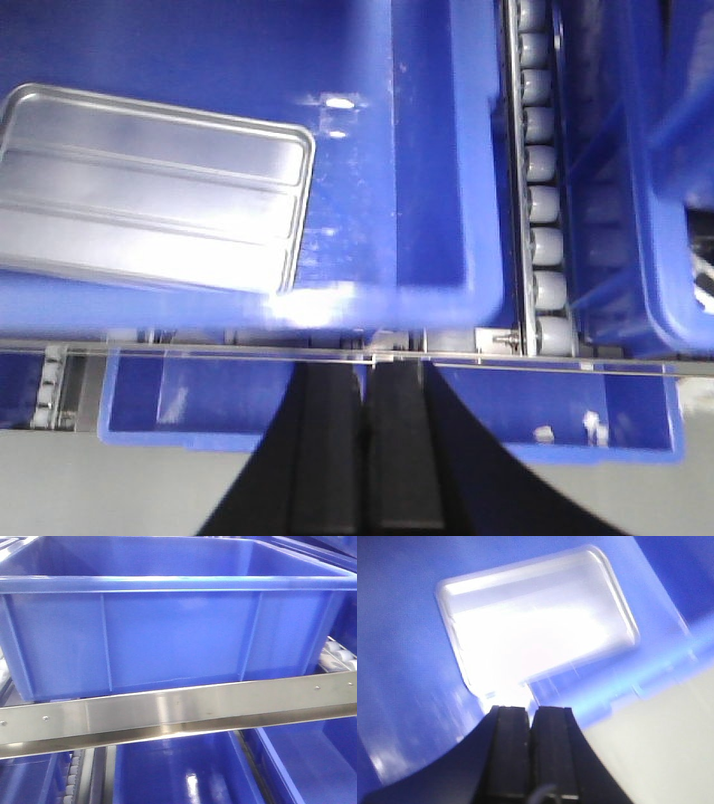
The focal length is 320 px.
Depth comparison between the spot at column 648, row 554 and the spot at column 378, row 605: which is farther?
The spot at column 648, row 554.
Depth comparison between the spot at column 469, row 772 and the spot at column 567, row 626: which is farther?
The spot at column 567, row 626.
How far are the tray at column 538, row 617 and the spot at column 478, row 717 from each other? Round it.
6 inches.
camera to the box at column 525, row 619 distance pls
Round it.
17 inches.
